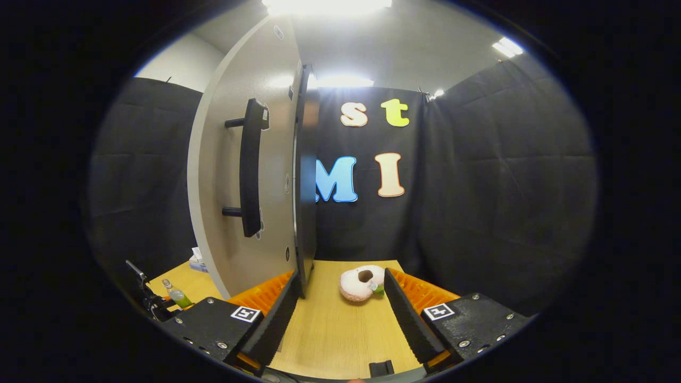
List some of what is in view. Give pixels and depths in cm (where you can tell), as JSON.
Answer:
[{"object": "bottle", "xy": [177, 297]}, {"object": "plush toy", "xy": [362, 282], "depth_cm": 51.8}, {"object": "door", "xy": [229, 213], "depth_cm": 14.3}]

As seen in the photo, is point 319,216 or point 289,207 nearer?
point 289,207

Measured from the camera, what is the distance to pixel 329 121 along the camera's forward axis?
978 millimetres

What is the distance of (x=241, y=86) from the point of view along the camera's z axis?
0.134m

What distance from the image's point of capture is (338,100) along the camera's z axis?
987 mm

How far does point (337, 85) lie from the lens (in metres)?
0.997

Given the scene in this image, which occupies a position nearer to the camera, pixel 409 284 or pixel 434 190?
pixel 409 284

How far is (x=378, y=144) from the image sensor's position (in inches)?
37.87

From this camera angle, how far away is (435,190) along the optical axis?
848 mm

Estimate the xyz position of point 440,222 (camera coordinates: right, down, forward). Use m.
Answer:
(0.521, 0.158, 0.775)

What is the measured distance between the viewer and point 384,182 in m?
0.949

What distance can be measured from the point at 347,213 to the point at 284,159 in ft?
2.174

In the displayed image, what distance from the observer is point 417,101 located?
96.7 centimetres

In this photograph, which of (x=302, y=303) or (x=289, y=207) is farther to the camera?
(x=302, y=303)

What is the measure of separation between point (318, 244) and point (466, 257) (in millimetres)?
813

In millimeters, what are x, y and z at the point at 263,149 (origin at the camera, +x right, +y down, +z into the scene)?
(-121, -81, 234)

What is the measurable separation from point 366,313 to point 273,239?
0.423m

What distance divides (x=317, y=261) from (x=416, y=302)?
0.795 m
